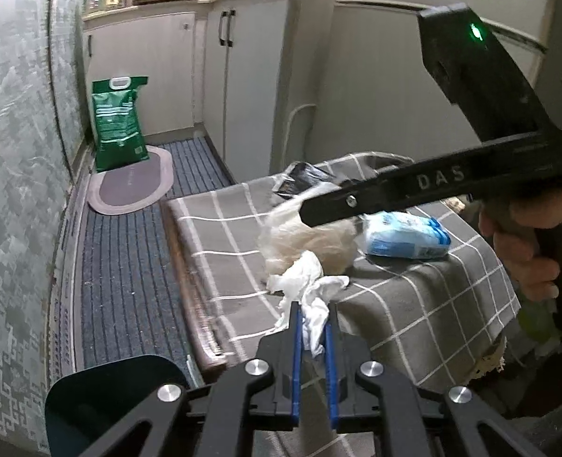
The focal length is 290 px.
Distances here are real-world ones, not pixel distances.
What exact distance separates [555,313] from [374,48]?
0.434 meters

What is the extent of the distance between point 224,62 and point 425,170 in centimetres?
101.6

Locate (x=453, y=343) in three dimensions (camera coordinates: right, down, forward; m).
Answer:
(0.133, 0.090, 0.184)

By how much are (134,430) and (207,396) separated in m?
0.025

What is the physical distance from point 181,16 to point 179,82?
33.6cm

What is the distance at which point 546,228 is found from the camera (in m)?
0.099

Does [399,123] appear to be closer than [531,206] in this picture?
No

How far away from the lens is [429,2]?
25.7 cm

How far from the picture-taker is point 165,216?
245 mm

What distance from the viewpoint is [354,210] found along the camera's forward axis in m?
0.153

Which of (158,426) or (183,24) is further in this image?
(183,24)

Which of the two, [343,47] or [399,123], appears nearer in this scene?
[399,123]

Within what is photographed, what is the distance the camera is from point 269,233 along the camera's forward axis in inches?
7.95

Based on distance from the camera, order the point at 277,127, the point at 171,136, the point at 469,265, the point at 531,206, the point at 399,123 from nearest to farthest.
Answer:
the point at 531,206 → the point at 469,265 → the point at 399,123 → the point at 277,127 → the point at 171,136

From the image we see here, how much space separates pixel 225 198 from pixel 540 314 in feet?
1.869

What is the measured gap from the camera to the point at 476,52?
0.317 feet

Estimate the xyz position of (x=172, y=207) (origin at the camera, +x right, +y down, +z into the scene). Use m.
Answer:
(-0.097, -0.019, 0.245)

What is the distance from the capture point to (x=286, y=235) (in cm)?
19.7

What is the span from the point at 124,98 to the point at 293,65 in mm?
956

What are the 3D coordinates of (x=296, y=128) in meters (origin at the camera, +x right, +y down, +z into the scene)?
(0.032, -0.226, 0.632)

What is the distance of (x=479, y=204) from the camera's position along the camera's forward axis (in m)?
0.303

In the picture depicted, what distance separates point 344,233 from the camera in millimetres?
196

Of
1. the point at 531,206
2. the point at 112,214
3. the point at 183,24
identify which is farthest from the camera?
the point at 183,24
